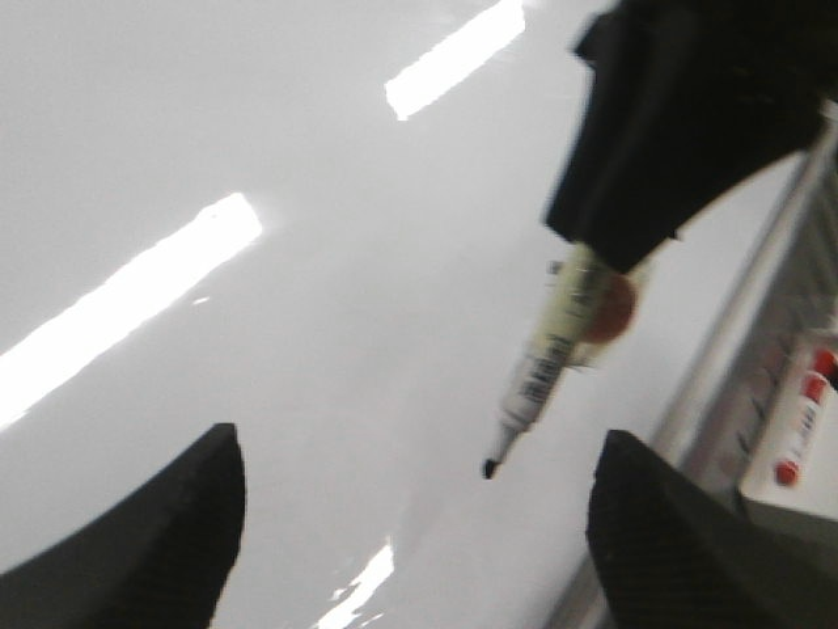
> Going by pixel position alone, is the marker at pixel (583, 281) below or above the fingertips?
above
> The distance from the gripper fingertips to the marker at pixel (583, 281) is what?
104 mm
